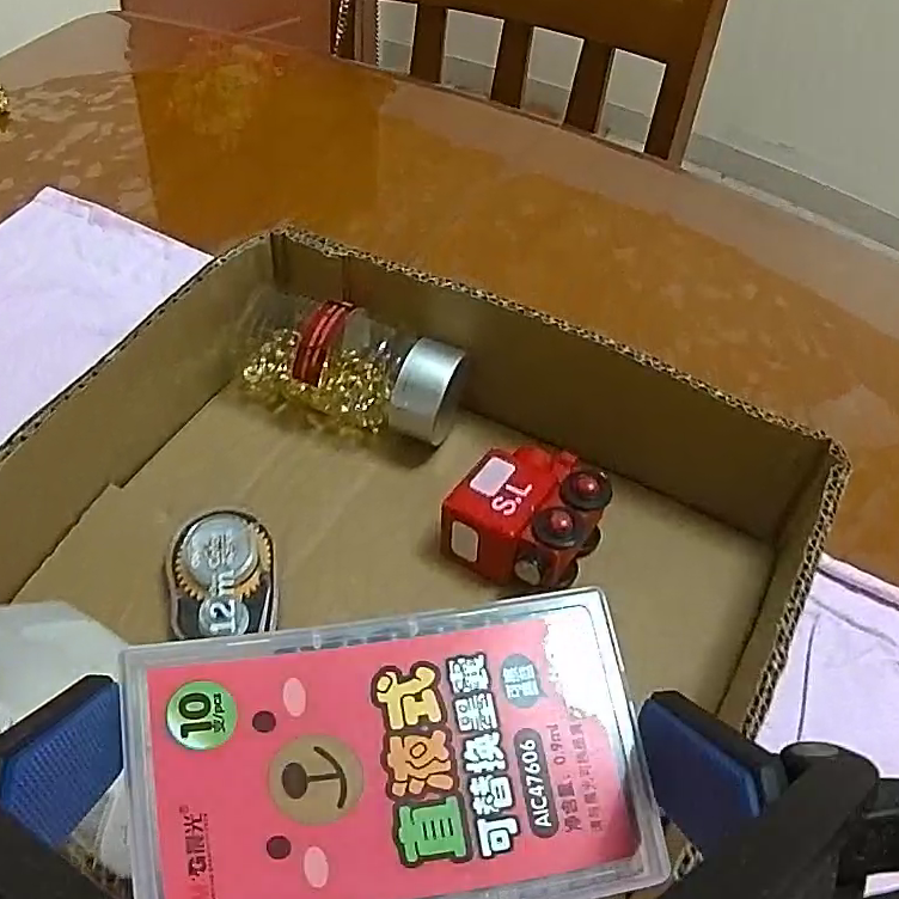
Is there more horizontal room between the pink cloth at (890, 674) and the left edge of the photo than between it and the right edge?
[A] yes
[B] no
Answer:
[A] yes
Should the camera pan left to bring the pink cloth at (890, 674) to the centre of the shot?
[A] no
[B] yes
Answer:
[A] no
